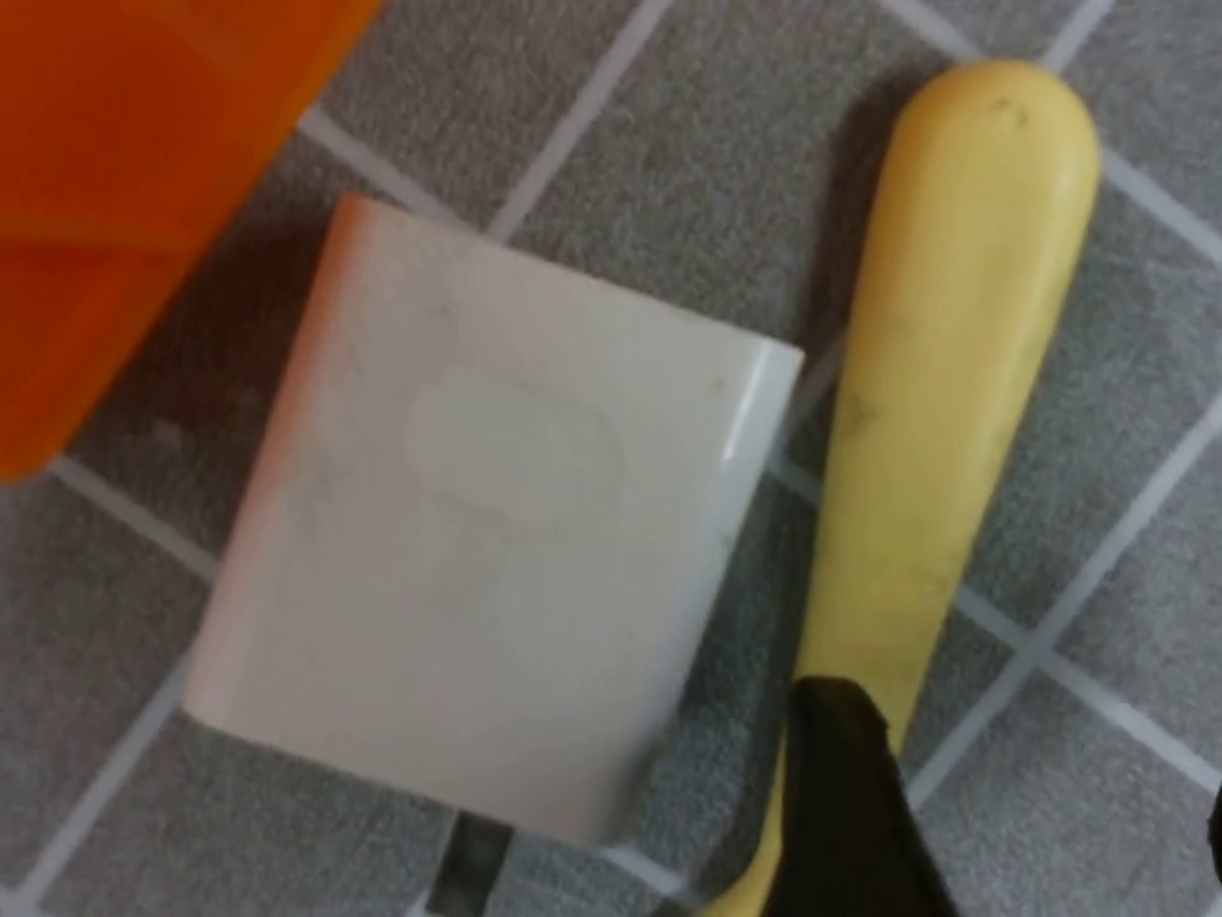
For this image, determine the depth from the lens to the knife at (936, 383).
121 millimeters
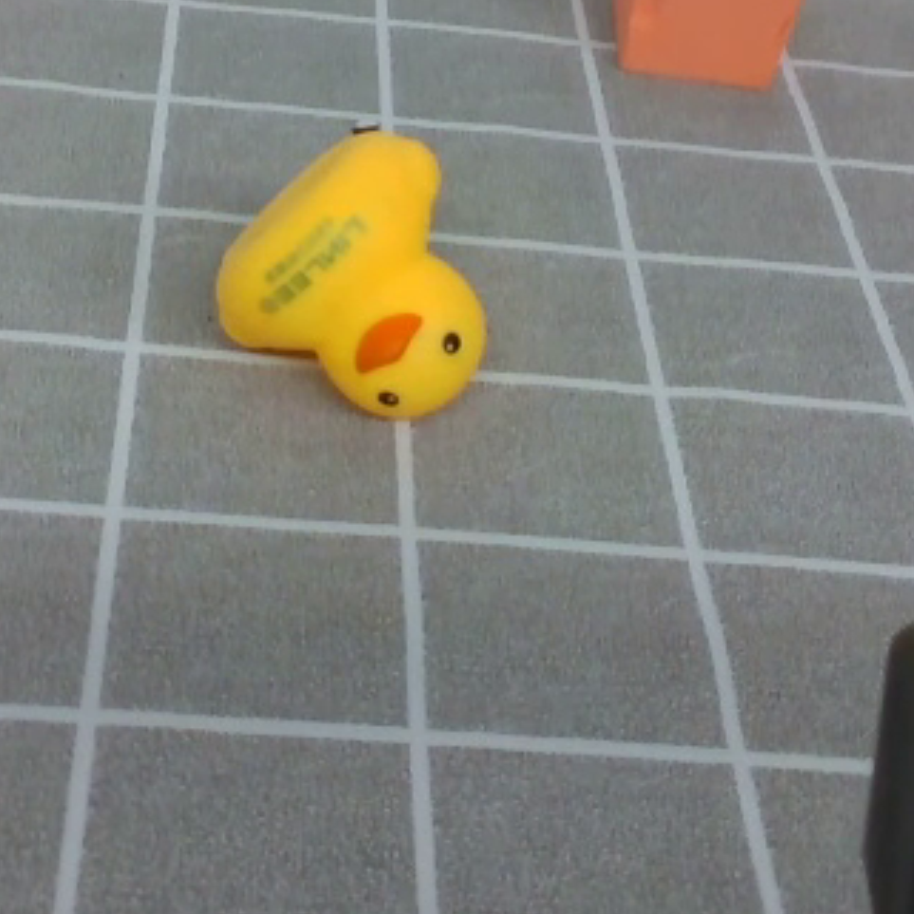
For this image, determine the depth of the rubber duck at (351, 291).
298 millimeters
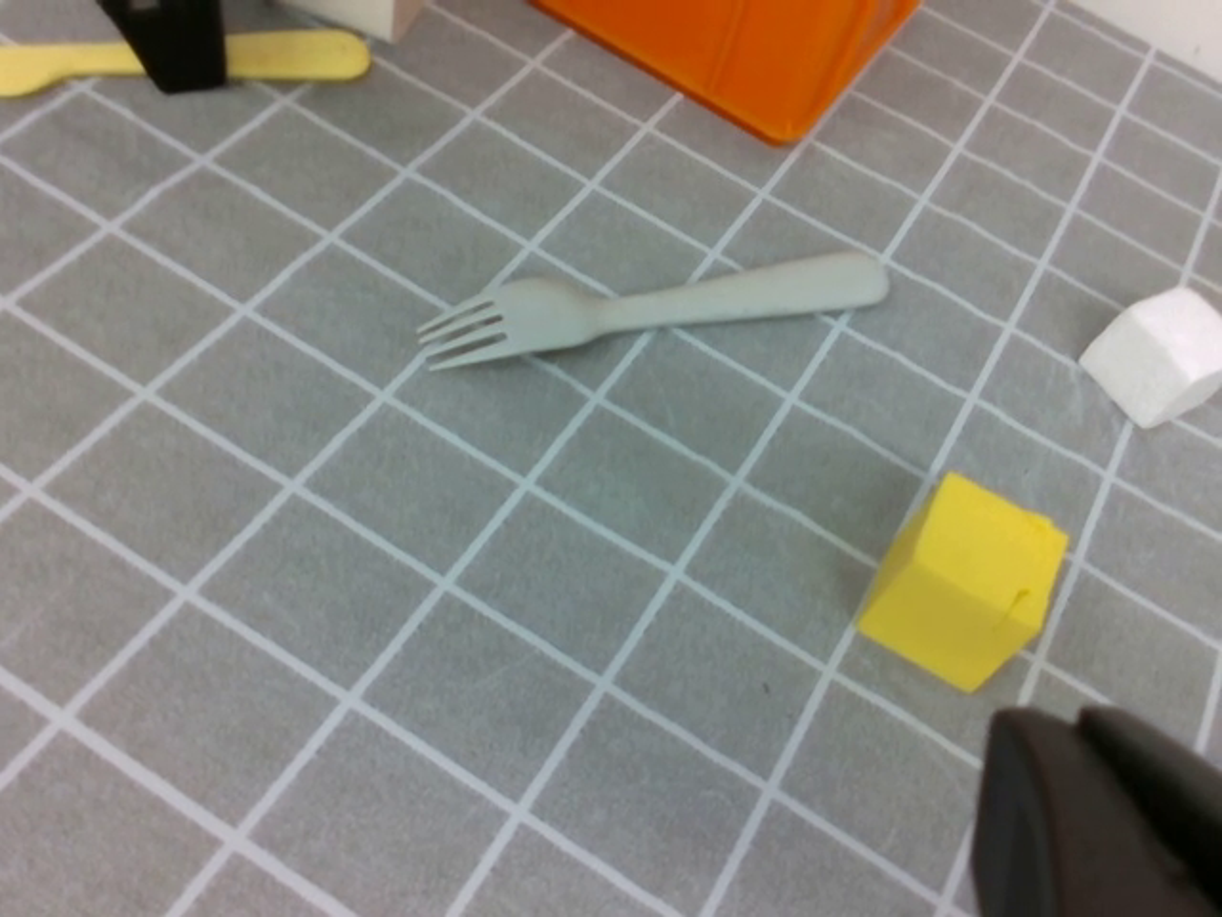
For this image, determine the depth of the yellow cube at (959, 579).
285 millimeters
